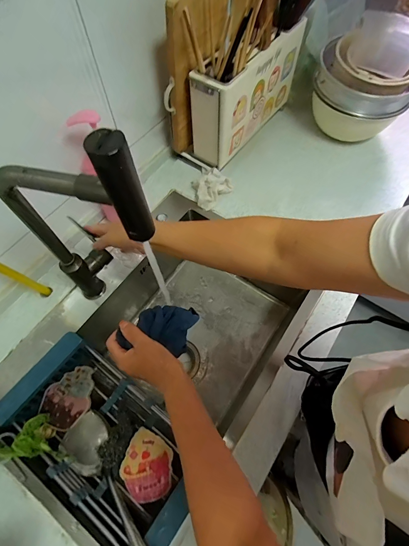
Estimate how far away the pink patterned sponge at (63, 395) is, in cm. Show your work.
Edges: (48, 416), (94, 371)
True size ≈ 13.1 cm
Apparent size = √((94 - 48)² + (416 - 371)²) = 64 px
Focal length ≈ 280 px
Depth = focal length · true size / apparent size = 280 · 13.1 / 64 = 57.3 cm
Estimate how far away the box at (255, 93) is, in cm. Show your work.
Edges: (306, 17), (192, 134)
True size ≈ 41.4 cm
Apparent size = √((306 - 192)² + (134 - 17)²) = 163 px
Depth = focal length · true size / apparent size = 280 · 41.4 / 163 = 71.1 cm
